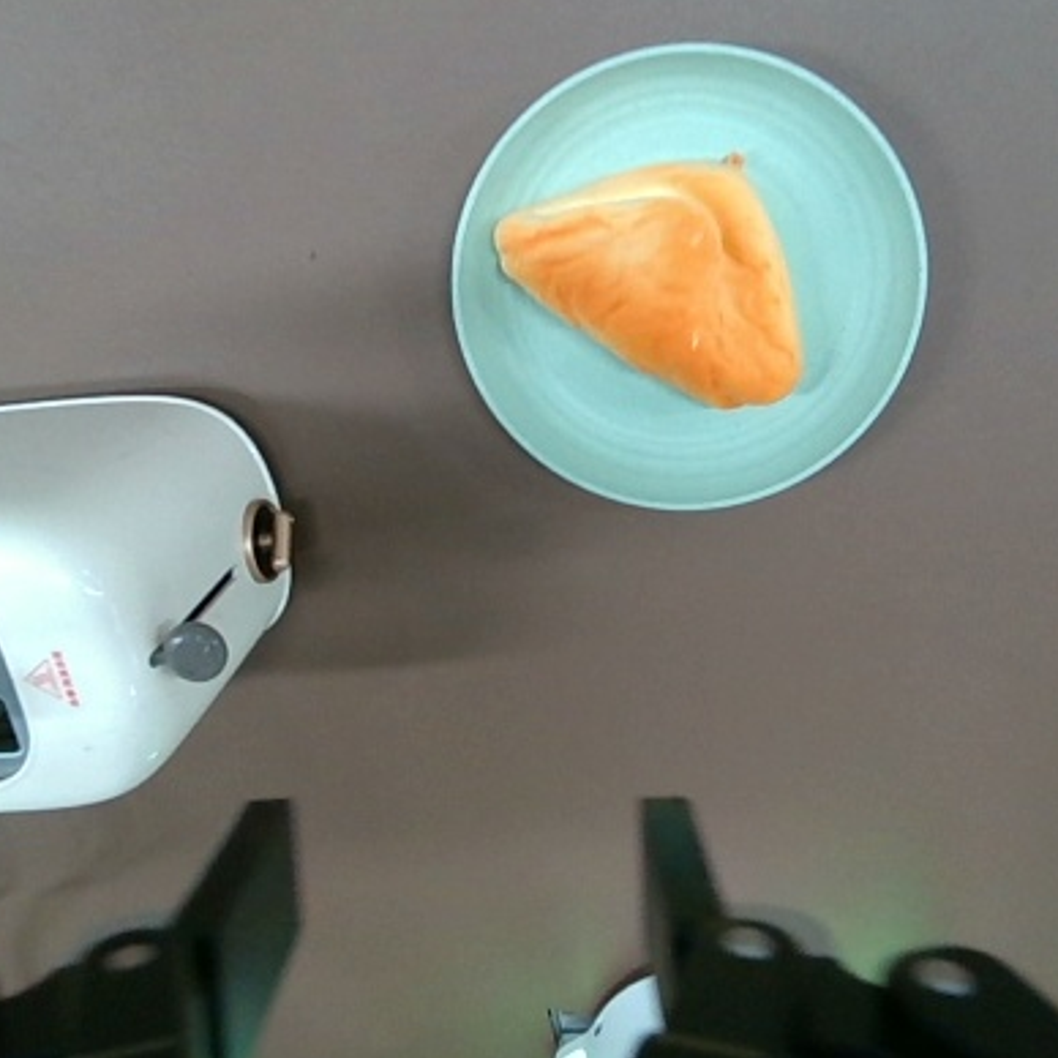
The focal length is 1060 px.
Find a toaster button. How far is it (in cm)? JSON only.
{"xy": [194, 650], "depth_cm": 39.1}
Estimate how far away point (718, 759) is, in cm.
55.9
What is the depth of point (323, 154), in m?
0.47
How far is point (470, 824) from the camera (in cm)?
59.5
